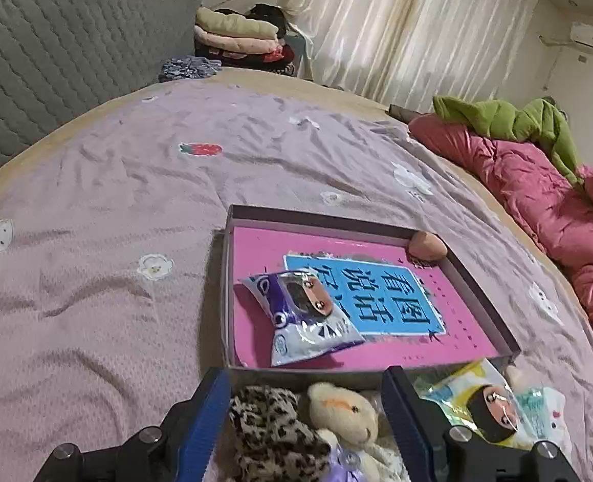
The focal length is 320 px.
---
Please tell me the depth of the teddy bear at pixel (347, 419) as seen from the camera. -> 174 mm
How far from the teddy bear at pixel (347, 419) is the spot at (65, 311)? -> 248 mm
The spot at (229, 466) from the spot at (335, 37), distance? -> 2896 mm
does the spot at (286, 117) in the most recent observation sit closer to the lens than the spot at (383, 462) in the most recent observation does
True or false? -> false
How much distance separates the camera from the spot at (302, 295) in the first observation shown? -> 251 mm
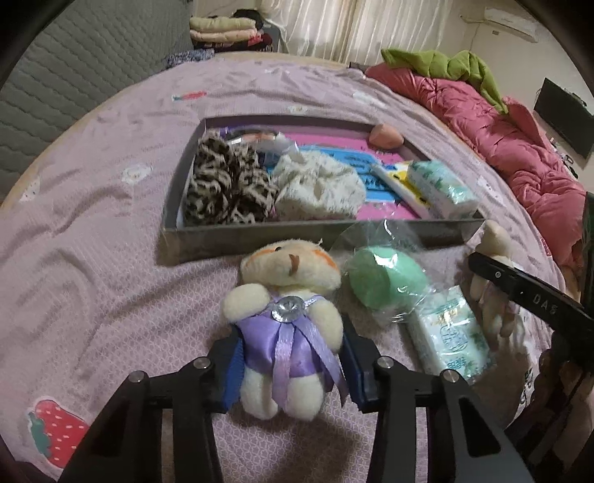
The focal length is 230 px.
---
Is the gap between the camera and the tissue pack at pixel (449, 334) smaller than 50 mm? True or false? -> false
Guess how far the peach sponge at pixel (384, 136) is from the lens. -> 285 mm
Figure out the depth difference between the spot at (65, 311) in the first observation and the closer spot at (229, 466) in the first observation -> 61 mm
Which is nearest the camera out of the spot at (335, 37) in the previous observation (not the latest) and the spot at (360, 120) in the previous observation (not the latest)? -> the spot at (360, 120) in the previous observation (not the latest)
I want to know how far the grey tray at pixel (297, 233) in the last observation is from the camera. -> 141 mm
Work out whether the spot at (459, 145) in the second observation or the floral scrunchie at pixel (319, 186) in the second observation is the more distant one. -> the spot at (459, 145) in the second observation
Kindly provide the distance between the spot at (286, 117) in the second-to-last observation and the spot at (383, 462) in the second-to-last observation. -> 771 mm
